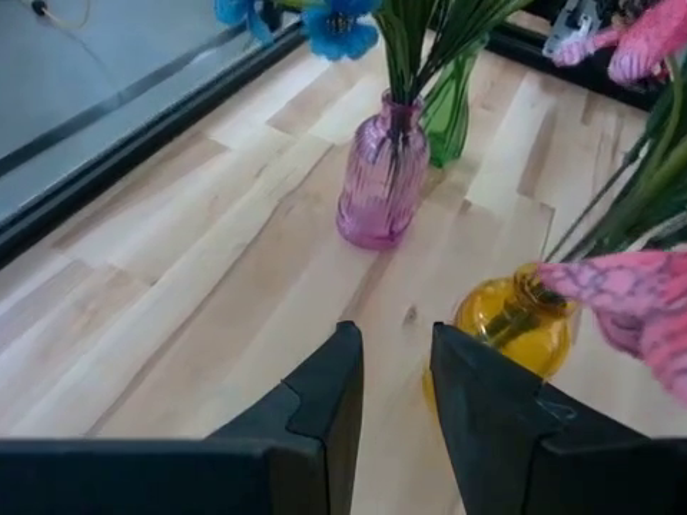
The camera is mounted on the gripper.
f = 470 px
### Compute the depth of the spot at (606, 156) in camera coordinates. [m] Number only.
0.527

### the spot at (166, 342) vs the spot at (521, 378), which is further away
spot at (166, 342)

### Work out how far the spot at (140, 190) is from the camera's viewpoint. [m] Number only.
0.404

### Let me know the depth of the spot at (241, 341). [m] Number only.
0.329

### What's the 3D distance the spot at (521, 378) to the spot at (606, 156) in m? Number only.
0.548

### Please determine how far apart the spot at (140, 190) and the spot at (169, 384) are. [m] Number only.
0.183

